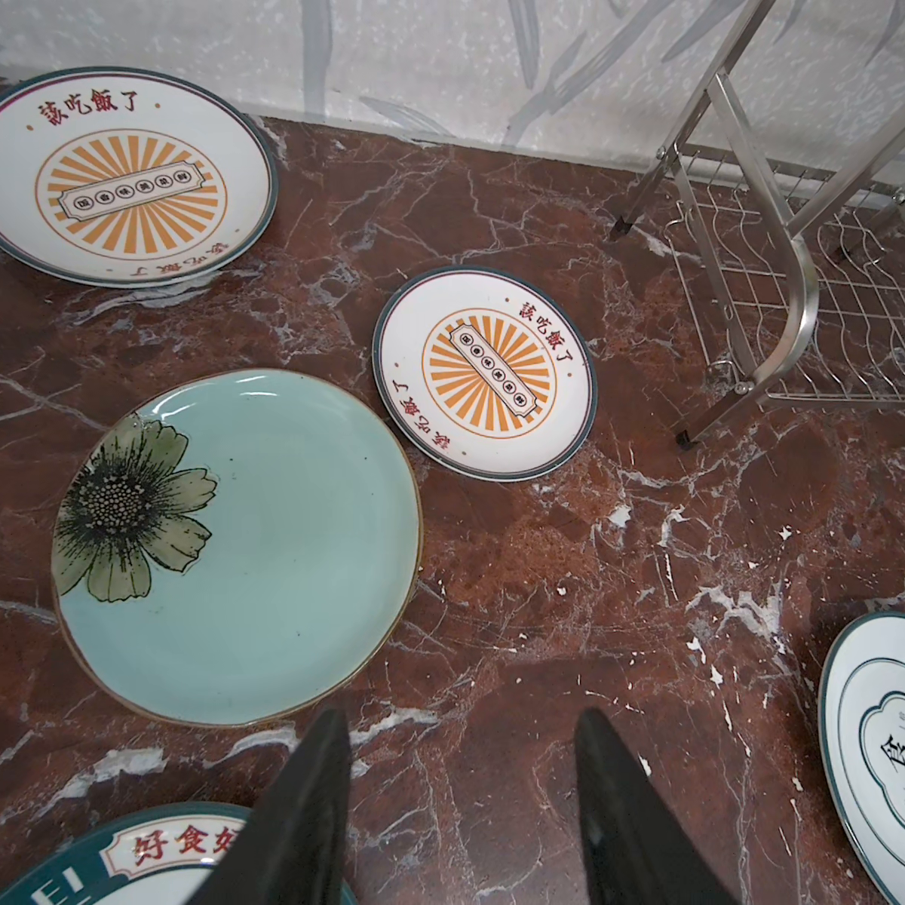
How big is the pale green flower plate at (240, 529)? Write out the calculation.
Physical span: about 19.2 cm
Edge pixels: (180, 388), (293, 709)
Span in pixels = sqrt((293 - 180)^2 + (709 - 388)^2) = 340 px
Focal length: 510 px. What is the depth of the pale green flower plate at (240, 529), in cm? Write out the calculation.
Distance = focal length * physical span / span in pixels = 510 * 19.2 / 340 = 28.8 cm
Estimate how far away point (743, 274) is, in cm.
55.6
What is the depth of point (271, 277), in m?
0.392
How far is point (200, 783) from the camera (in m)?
0.263
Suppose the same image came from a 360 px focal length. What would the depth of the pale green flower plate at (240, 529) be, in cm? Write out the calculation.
Distance = focal length * physical span / span in pixels = 360 * 19.2 / 340 = 20.3 cm
